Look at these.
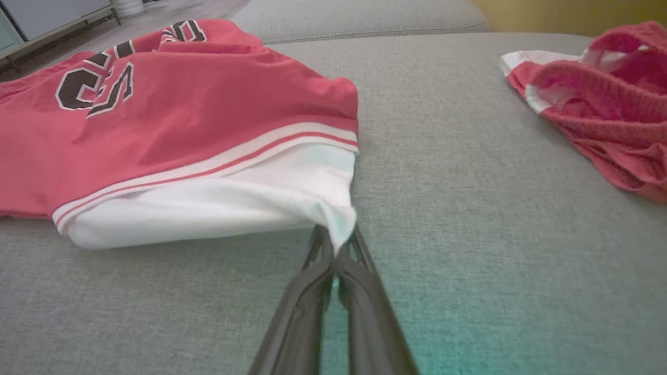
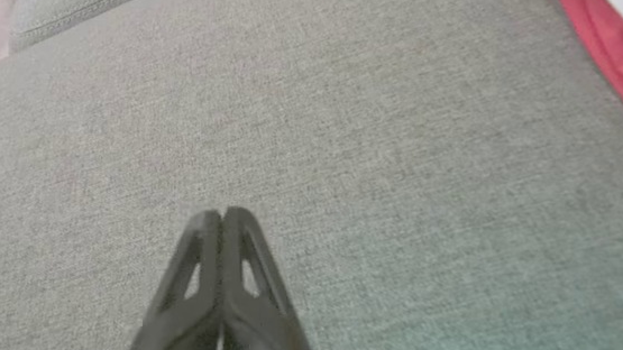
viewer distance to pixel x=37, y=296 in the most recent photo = 0.172 m.
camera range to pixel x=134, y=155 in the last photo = 0.210 m.
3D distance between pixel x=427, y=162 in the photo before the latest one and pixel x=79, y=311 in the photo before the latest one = 0.187 m.
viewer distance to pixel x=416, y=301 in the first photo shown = 0.113 m.
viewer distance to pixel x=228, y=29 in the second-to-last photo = 0.245 m.
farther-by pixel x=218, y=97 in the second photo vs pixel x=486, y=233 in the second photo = 0.072 m.
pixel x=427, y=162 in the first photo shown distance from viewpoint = 0.165 m.
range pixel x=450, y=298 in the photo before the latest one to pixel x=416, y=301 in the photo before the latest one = 0.014 m.
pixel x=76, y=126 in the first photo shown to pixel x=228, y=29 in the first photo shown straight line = 0.138 m.
